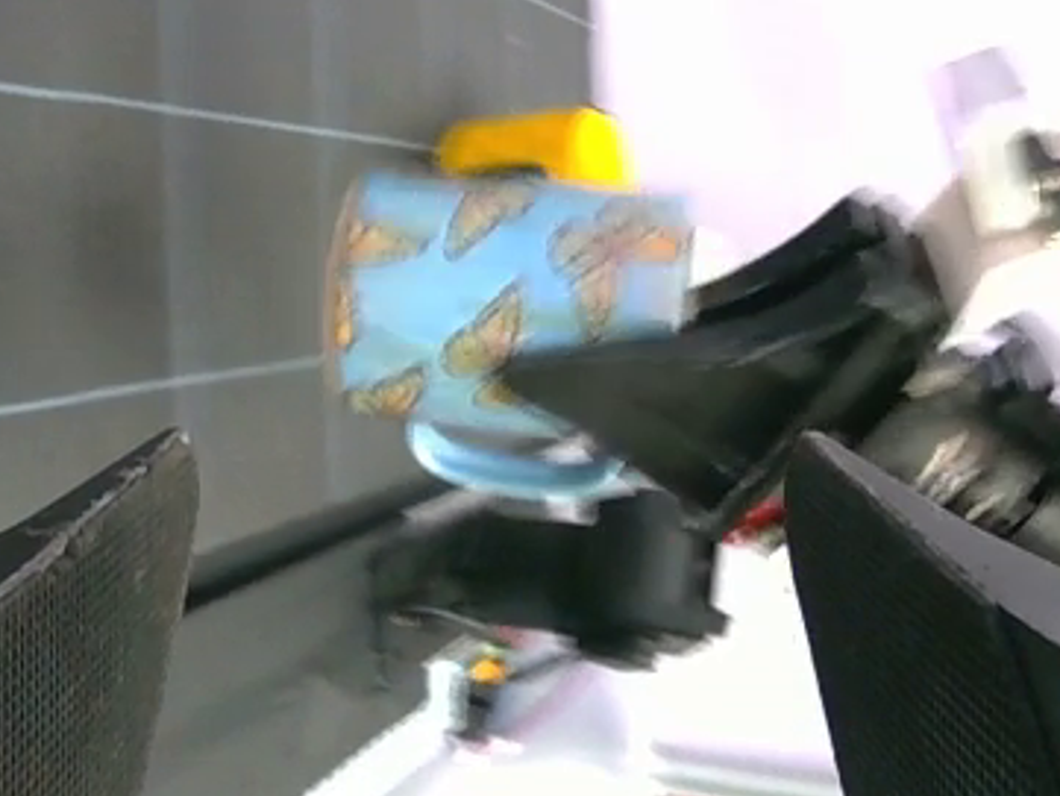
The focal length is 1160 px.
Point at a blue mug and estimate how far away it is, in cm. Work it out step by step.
Location: (456, 274)
Edge pixels: (480, 489), (524, 181)
Size in pixels = sqrt((524 - 480)**2 + (489 - 181)**2) = 311 px
Physical size ~ 10.4 cm
Distance = focal length * physical size / size in pixels = 1160 * 10.4 / 311 = 38.8 cm
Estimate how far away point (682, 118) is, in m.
0.90
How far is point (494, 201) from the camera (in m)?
0.37
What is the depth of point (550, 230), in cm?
35.9
